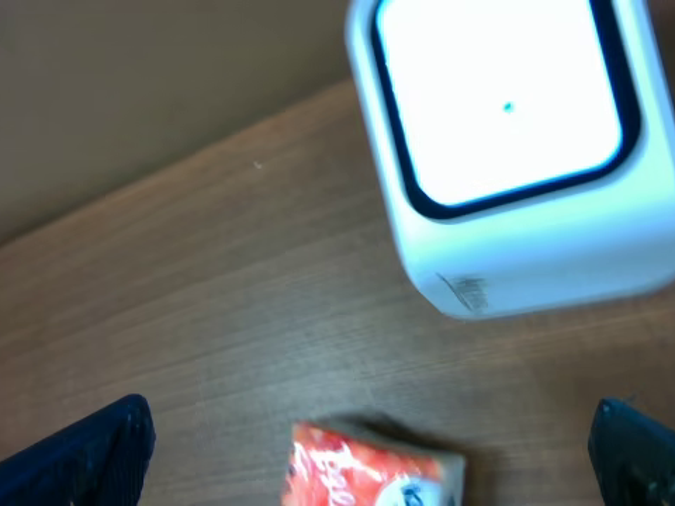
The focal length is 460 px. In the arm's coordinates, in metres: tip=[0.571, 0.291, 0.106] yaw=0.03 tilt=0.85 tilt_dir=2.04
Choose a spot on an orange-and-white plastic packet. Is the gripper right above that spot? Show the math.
Orange-and-white plastic packet: pixel (355, 468)
Going straight down, the gripper lands at: (488, 410)
Offset right in the image ≈ -0.047 m
Offset up in the image ≈ -0.023 m
Image right, in the arm's axes = (cos(yaw), sin(yaw)) = (cos(0.03), sin(0.03)) = (1.000, 0.030)
Image up, in the arm's axes = (-sin(yaw), cos(yaw)) = (-0.030, 1.000)
Move = offset right × image right + offset up × image up = -0.047 × (1.000, 0.030) + (-0.023) × (-0.030, 1.000) = (-0.046, -0.024) m
New position = tip + move = (0.571, 0.291) + (-0.046, -0.024) = (0.525, 0.267) m
Length of the move = √((-0.046)² + (-0.024)²) = 0.052 m
Lined up (within 0.02 m)? 0.052 ≥ 0.02, so no
